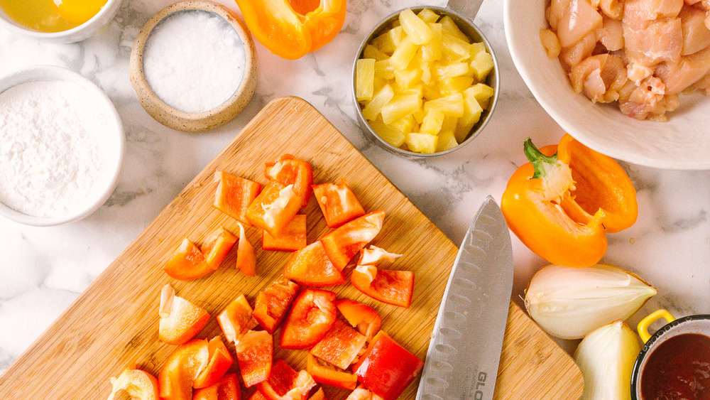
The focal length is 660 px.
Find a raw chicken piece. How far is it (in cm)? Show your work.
Position in the image: (599, 77)
Edges: (571, 81), (625, 74)
Apparent size = √((625 - 571)² + (81 - 74)²) = 54 px
Actual size ≈ 3.0 cm
Depth = focal length × actual size / apparent size = 660 × 3.0 / 54 = 36.7 cm
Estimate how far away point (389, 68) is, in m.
0.408
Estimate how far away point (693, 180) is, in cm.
45.0
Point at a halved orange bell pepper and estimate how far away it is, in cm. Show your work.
Position in the image: (569, 202)
Edges: (503, 195), (637, 208)
Apparent size = √((637 - 503)² + (208 - 195)²) = 135 px
Actual size ≈ 8.2 cm
Depth = focal length × actual size / apparent size = 660 × 8.2 / 135 = 40.1 cm
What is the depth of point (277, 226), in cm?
39.1
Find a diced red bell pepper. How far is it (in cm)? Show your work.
Position in the image: (352, 237)
Edges: (328, 256), (384, 212)
Apparent size = √((384 - 328)² + (256 - 212)²) = 71 px
Actual size ≈ 4.3 cm
Depth = focal length × actual size / apparent size = 660 × 4.3 / 71 = 40.0 cm
